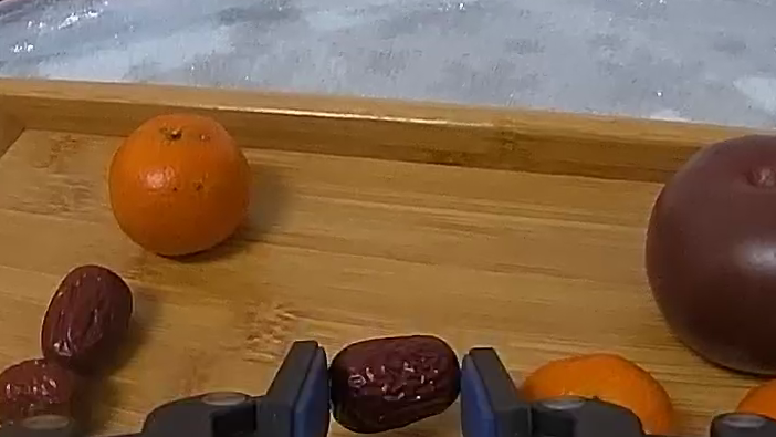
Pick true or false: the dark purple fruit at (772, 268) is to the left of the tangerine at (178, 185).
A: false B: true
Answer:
A
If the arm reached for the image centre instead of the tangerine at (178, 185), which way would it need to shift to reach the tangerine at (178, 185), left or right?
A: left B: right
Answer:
A
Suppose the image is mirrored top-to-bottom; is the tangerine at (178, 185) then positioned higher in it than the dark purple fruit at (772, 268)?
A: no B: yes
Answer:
A
